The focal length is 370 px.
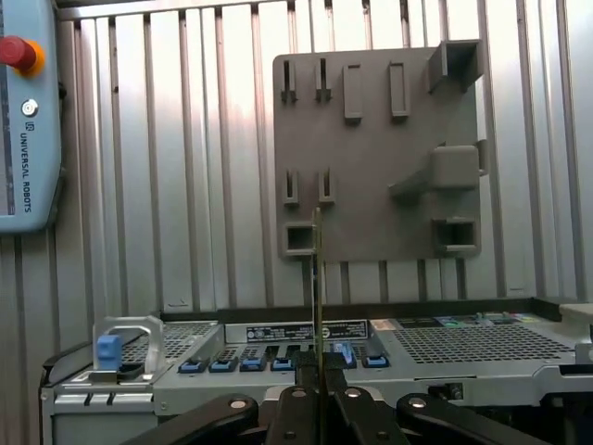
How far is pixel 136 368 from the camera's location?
25.0 cm

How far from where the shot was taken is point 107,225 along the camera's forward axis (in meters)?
0.396

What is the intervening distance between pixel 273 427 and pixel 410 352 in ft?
0.618

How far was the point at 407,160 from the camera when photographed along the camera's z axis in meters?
0.373

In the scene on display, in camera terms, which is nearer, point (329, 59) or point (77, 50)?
point (329, 59)

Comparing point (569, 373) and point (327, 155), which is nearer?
point (569, 373)

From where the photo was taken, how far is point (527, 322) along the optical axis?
0.320 meters

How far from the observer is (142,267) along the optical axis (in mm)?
392

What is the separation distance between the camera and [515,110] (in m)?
0.375

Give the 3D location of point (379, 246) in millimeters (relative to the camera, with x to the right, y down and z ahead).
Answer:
(86, 19, 375)

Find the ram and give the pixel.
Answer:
(317, 288)

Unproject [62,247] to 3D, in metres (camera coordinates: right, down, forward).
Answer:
(-0.253, 0.022, 0.397)

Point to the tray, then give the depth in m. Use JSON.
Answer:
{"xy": [371, 185], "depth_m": 0.375}

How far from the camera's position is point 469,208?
0.370m

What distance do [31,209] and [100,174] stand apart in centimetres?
7.3

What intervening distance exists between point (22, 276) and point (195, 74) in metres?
0.291

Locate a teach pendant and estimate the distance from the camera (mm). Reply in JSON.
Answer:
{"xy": [28, 111], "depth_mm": 362}

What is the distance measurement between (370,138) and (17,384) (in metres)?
0.461

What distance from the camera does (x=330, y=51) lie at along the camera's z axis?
0.381 metres

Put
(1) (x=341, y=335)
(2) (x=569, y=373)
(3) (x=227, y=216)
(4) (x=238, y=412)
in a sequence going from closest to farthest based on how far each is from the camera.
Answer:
(4) (x=238, y=412) → (2) (x=569, y=373) → (1) (x=341, y=335) → (3) (x=227, y=216)
